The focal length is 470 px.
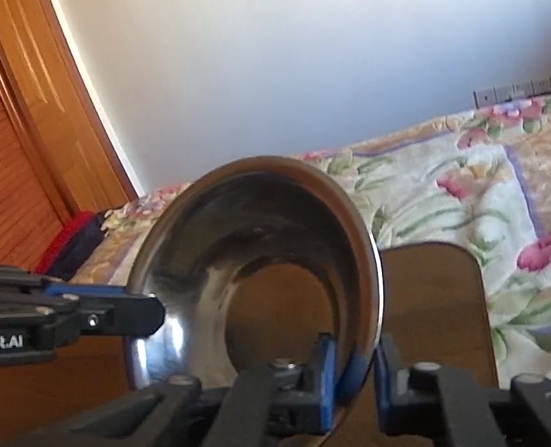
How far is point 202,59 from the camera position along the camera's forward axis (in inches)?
81.01

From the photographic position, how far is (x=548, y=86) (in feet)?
5.461

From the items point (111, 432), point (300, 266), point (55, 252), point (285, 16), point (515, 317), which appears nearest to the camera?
point (111, 432)

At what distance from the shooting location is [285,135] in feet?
7.016

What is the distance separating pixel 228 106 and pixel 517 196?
1.583 meters

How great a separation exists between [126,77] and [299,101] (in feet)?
2.960

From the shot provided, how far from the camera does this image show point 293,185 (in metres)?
0.165

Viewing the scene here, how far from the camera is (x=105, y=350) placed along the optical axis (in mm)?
380

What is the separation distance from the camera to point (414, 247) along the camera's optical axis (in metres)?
0.323

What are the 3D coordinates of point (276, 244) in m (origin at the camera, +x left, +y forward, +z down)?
(0.000, 0.187, 0.008)

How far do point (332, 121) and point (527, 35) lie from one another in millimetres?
926

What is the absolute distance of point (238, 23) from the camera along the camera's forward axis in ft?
6.317

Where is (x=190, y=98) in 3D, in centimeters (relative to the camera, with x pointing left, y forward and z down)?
(41.8, 217.3, -59.0)

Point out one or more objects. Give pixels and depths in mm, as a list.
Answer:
- table [435,301]: 269 mm
- bowl [257,276]: 192 mm

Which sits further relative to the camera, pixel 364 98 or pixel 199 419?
pixel 364 98

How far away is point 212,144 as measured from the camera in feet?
7.437

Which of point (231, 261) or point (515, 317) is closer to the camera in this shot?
point (231, 261)

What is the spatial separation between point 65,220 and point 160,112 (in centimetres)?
102.2
